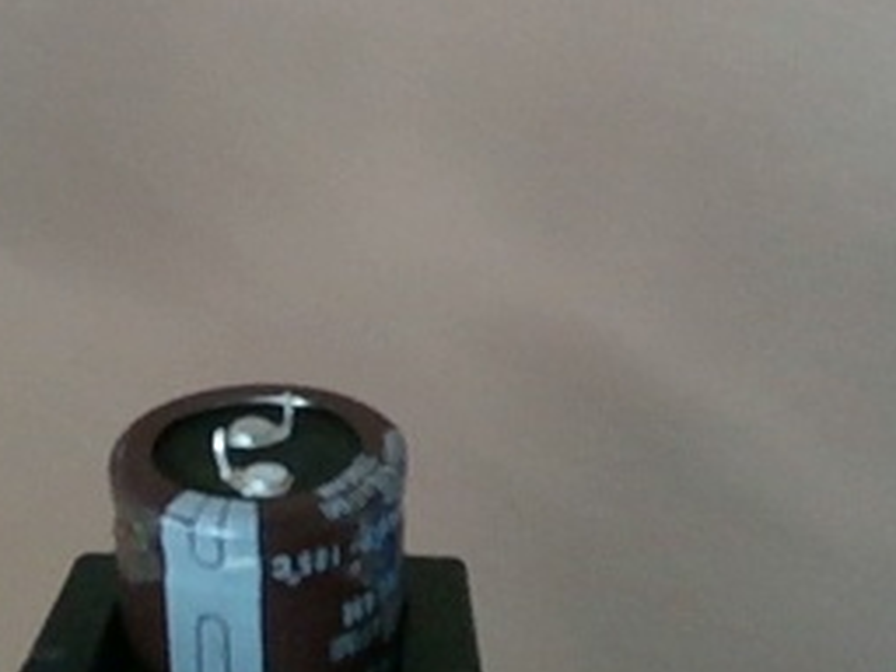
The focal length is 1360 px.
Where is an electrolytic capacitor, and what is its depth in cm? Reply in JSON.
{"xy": [257, 495], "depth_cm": 12.8}
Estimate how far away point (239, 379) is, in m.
0.265
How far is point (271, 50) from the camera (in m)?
0.247
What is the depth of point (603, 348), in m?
0.254
